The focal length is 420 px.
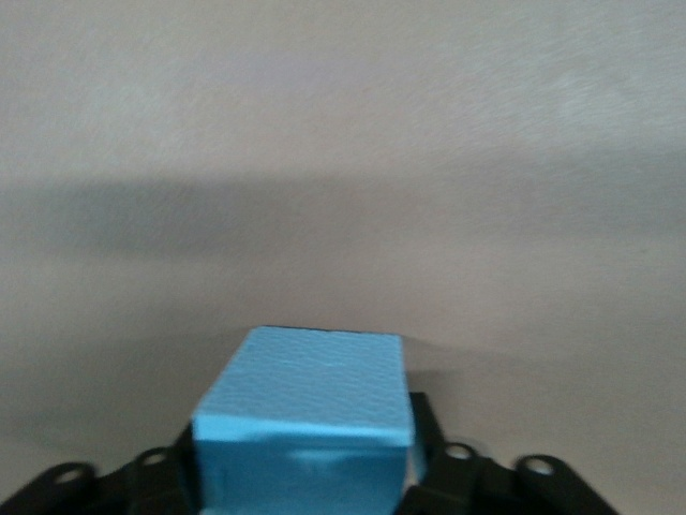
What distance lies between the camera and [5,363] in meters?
0.187

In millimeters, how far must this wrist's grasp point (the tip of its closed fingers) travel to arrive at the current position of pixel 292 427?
52

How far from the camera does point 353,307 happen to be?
0.551ft

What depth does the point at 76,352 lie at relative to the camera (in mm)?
183

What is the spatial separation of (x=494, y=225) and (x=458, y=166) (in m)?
0.026

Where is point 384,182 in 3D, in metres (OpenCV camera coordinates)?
(0.014, -0.028, 0.155)

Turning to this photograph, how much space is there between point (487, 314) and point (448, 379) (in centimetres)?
3.2

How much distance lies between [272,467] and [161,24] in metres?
0.153

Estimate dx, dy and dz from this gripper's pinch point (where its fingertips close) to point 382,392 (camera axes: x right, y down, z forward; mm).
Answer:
(22, -18, -34)

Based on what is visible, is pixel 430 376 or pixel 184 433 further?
pixel 430 376

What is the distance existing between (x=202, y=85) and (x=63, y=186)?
2.77 inches

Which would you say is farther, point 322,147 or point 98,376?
point 98,376

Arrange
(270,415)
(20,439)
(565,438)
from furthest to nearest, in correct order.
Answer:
(20,439) > (565,438) > (270,415)

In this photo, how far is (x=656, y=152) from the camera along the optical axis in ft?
0.472

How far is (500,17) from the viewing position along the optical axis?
13.8cm

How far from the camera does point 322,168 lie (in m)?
0.155

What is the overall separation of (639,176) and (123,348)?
21.6cm

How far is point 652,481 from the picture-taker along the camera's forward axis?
0.577ft

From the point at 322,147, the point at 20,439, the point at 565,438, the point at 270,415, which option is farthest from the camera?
the point at 20,439

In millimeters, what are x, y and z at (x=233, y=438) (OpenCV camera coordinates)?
(-31, 49, 114)

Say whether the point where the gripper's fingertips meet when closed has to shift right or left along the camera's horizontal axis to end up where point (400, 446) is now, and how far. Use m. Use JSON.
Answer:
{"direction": "right", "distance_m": 0.026}

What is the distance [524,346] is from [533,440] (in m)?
0.045

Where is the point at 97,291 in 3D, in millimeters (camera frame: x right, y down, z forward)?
(-105, 14, 174)

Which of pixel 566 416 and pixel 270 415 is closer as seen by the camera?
pixel 270 415

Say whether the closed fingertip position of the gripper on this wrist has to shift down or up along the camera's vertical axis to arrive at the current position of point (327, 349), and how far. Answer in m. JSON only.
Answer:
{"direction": "up", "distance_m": 0.027}

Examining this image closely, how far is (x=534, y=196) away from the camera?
151mm

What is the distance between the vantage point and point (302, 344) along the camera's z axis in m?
0.156
